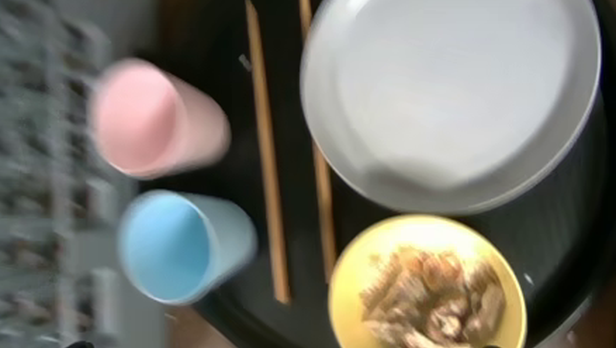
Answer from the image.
Relative to the camera, the surface at [318, 150] sits at a depth of 0.354 m.
Relative to the camera, the surface at [86, 279] sits at a depth of 0.341 m.
Relative to the camera, the surface at [222, 248] sits at a depth of 0.302 m.
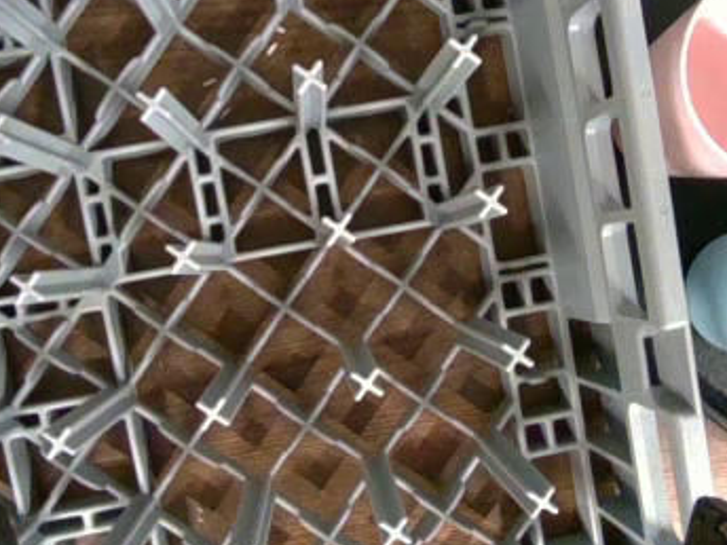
Relative to the camera, the surface at [273, 438] sits at a depth of 0.320 m.
Relative to the camera, the surface at [480, 28] sits at a depth of 0.315 m.
Relative to the camera, the surface at [102, 381] sits at a depth of 0.308 m.
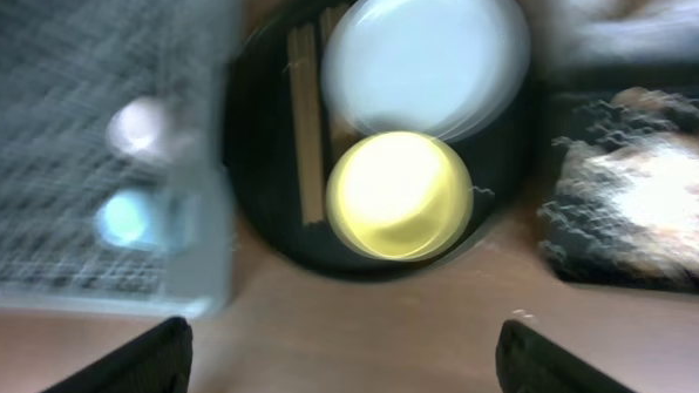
Relative to the camera, the surface at [379, 257] sits at a depth of 0.401 m.
Relative to the camera, the surface at [245, 377] sits at a depth of 0.441 m.
Relative to the camera, the surface at [636, 55] sits at a depth of 0.327 m.
